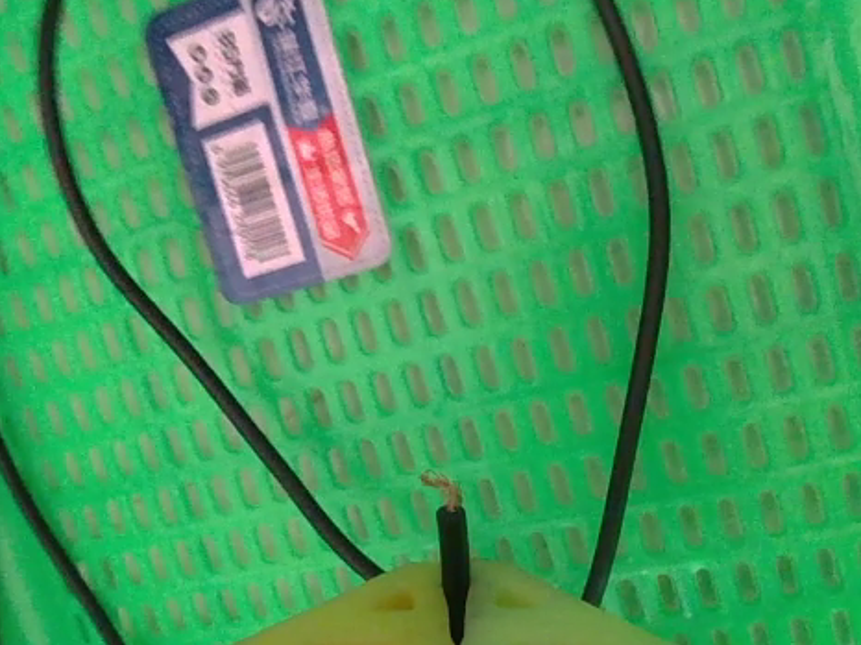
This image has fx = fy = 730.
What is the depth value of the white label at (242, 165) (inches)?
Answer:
I'd say 5.2 inches.
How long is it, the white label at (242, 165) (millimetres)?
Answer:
Maybe 26 millimetres.
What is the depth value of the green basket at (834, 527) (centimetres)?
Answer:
Estimated at 11.9 centimetres.
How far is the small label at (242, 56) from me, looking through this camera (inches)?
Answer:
5.1 inches from the camera.
